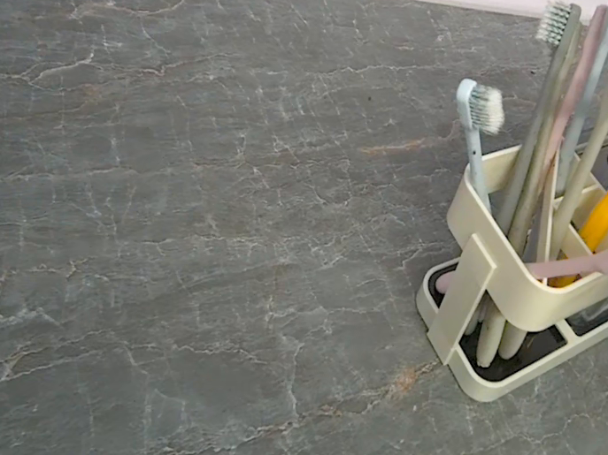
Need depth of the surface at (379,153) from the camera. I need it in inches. 17.3 in, roughly.
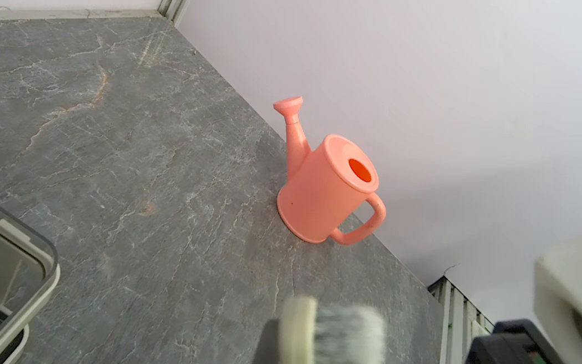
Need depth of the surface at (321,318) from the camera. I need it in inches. 3.2 in, roughly.
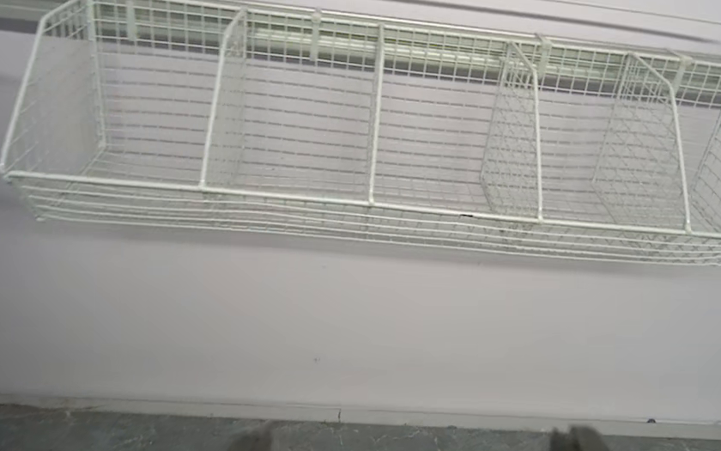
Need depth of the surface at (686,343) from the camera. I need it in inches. 25.5 in, roughly.
